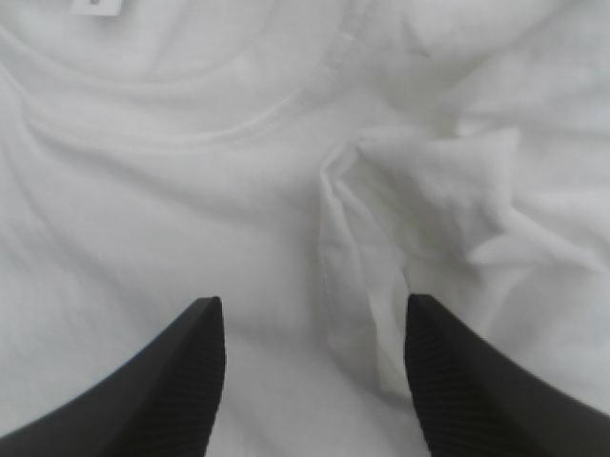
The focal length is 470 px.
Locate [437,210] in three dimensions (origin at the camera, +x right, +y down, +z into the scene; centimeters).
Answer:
(3.9, 0.1, 13.7)

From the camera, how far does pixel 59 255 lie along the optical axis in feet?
0.61

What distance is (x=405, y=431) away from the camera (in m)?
0.16

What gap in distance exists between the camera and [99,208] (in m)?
0.17

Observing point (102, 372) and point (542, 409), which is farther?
point (102, 372)

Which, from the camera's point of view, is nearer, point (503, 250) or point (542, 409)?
point (542, 409)

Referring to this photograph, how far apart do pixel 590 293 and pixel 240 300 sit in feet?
0.35

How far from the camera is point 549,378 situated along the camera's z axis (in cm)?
13.4

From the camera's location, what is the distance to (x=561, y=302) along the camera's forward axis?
0.14 meters

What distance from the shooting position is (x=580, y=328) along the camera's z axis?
135mm

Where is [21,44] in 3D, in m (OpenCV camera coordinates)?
(-0.100, -0.058, 0.168)

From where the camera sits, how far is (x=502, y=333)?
0.462 feet

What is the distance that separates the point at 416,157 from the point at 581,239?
0.05 metres

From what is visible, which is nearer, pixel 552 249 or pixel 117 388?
pixel 117 388

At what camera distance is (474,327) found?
0.14m

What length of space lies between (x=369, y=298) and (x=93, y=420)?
0.315 ft

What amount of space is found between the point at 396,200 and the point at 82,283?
126mm

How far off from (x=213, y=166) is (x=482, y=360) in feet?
0.34

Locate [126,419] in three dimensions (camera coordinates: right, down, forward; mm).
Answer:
(-26, 31, 69)

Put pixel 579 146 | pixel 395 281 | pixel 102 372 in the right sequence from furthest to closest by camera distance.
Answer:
pixel 102 372
pixel 395 281
pixel 579 146

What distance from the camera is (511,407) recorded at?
0.231ft

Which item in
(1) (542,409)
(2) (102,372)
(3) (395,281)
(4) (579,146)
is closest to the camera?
(1) (542,409)

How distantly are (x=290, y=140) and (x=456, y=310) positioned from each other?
0.242 feet
